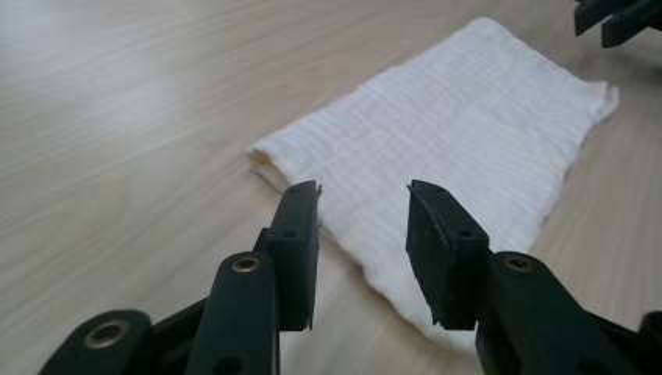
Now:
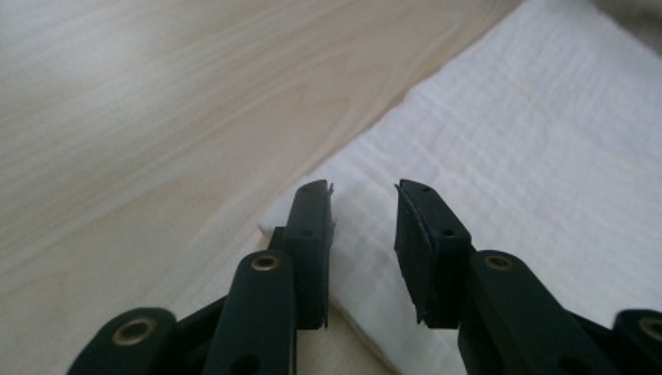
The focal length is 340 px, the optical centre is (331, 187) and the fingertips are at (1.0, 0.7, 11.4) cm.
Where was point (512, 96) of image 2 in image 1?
[433, 87]
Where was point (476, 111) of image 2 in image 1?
[404, 97]
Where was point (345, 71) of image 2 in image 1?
[317, 75]
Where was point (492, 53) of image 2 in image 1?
[423, 62]
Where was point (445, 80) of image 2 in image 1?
[385, 78]
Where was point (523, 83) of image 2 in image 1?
[444, 80]
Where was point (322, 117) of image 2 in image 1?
[296, 103]
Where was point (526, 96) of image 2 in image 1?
[445, 88]
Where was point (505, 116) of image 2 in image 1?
[426, 100]
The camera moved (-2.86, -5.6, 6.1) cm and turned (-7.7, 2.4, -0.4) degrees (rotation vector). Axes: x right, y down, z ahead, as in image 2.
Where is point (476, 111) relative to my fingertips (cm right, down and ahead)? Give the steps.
In image 1: (404, 97)
Lens distortion: small
With the camera's turn undone = (404, 97) rotated by (7.7, -2.4, 0.4) degrees = (393, 47)
Parallax in x = 393 - 476 = -83 px
Pixels from centre = 393 - 331 = 62 px
Depth = (focal length × move right - pixels from centre × move ahead) / parallax = (340 × (-2.86) - 62 × 6.1) / (-83) = (-972.4 - 378.2) / (-83) = -1350.6 / (-83) = 16.3 cm
Right of the camera = (x - centre x) × depth / focal length = (476 - 331) × 16.3 / 340 = 7.0 cm
Down from the camera = (y - centre y) × depth / focal length = (111 - 187) × 16.3 / 340 = -3.6 cm
From the fingertips = (right, down, depth) - fingertips = (7.0, -3.6, 16.3) - (1.0, 0.7, 11.4) = (6.0, -4.3, 4.9) cm
Between the fingers? no
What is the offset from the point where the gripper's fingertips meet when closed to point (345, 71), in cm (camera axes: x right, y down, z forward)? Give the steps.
In image 1: (317, 75)
Lens distortion: small
With the camera's turn undone = (317, 75) rotated by (7.7, -2.4, 0.4) degrees = (302, 21)
Parallax in y = 21 - 71 = -50 px
Pixels from centre = 21 - 187 = -166 px
Depth = (focal length × move down - pixels from centre × move ahead) / parallax = (340 × (-5.6) - (-166) × 6.1) / (-50) = (-1904 - (-1012.6)) / (-50) = -891.4 / (-50) = 17.8 cm
Right of the camera = (x - centre x) × depth / focal length = (345 - 331) × 17.8 / 340 = 0.7 cm
Down from the camera = (y - centre y) × depth / focal length = (71 - 187) × 17.8 / 340 = -6.1 cm
From the fingertips = (right, down, depth) - fingertips = (0.7, -6.1, 17.8) - (1.0, 0.7, 11.4) = (-0.3, -6.8, 6.4) cm
Between the fingers? no
